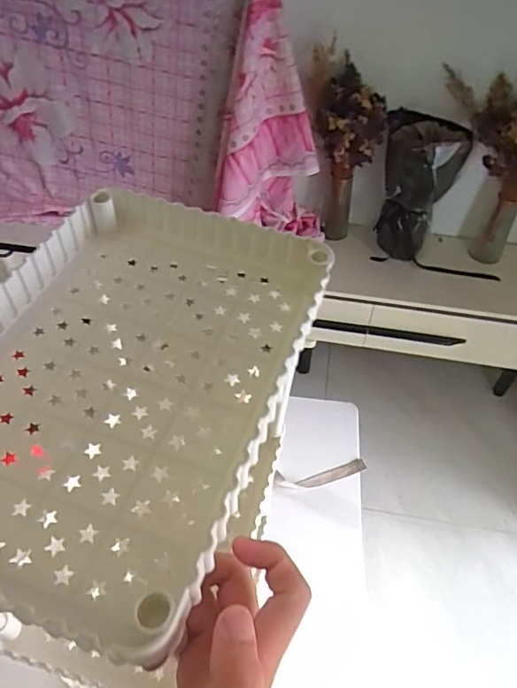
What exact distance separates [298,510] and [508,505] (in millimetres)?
846

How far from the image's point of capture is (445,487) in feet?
5.078

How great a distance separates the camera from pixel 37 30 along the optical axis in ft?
4.151

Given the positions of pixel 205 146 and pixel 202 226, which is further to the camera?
pixel 205 146

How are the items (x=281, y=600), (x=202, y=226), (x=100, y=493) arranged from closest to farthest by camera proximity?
(x=281, y=600) → (x=100, y=493) → (x=202, y=226)

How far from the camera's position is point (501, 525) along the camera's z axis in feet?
4.873

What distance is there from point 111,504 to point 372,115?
1.360 m

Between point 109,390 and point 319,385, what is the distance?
4.988ft

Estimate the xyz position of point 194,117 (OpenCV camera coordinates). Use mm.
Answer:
(-175, -620, 1371)

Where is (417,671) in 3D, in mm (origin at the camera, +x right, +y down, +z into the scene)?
(404, 833, 1276)

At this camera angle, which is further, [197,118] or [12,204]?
[12,204]

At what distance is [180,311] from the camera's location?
0.361m

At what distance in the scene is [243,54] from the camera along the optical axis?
3.950 ft

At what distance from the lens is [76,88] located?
1.374 metres

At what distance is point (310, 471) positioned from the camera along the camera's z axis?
107.6cm

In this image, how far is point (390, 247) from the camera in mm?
1620

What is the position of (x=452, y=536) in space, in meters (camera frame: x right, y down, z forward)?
(0.568, 0.563, 1.468)

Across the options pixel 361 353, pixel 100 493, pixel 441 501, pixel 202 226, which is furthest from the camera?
pixel 361 353

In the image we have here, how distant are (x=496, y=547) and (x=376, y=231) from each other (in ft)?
3.290

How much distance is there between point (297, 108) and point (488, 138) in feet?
1.911

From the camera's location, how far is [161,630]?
19.6cm

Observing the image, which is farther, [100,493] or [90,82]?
[90,82]

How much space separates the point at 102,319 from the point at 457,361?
5.006ft
